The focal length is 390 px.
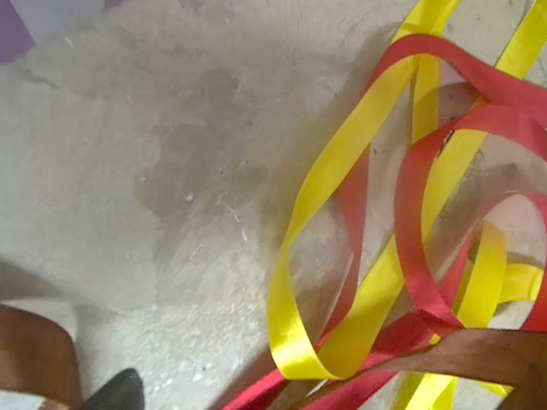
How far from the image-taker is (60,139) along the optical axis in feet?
0.455

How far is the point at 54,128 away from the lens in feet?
0.452

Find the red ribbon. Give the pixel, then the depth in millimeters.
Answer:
(524, 125), 189 millimeters

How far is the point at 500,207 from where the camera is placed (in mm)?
213

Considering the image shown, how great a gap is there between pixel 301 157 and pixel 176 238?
59 mm

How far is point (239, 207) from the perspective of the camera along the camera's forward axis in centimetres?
16.1

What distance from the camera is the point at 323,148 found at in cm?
17.0

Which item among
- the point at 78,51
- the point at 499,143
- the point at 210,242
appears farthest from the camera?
the point at 499,143

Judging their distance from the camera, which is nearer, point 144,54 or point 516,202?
point 144,54

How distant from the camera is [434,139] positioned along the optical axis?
17.1 centimetres

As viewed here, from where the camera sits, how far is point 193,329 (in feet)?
0.521

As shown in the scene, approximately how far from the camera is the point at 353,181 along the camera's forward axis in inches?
6.89

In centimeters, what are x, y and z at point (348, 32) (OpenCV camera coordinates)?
(3.5, -7.5, 17.0)

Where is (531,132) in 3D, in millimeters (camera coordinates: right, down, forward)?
(142, -37, 190)

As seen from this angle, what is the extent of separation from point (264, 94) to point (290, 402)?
0.405 feet

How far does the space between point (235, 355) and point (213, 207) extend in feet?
0.185

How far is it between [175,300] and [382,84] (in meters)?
0.121

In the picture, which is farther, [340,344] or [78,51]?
[340,344]
